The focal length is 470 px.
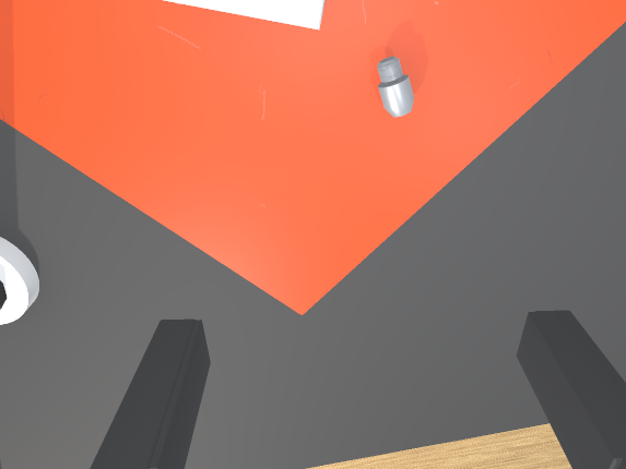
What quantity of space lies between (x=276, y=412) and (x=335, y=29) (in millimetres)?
374

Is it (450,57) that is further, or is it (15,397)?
(15,397)

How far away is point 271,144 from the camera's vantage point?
0.334 m

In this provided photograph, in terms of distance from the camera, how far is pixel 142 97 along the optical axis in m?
0.320

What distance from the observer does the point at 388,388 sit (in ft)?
1.515

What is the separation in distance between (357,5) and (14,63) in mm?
229

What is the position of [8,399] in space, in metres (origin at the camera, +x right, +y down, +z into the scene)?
(-0.321, 0.174, 0.494)

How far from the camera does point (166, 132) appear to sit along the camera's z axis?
332 millimetres

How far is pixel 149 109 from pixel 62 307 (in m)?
0.213

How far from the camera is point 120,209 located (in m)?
0.368

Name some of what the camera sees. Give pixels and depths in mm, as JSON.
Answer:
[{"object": "plug", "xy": [394, 87], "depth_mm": 290}]

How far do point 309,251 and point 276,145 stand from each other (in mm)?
93

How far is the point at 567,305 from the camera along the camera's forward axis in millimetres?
399

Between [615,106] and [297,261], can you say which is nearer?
[615,106]

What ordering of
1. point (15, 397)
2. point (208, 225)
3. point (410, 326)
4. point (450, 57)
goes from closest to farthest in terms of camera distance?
point (450, 57)
point (208, 225)
point (410, 326)
point (15, 397)

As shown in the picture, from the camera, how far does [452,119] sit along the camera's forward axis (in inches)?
12.55

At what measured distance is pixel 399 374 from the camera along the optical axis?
45.1 centimetres

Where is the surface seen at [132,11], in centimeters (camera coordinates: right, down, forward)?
(-11.3, -14.0, 29.2)
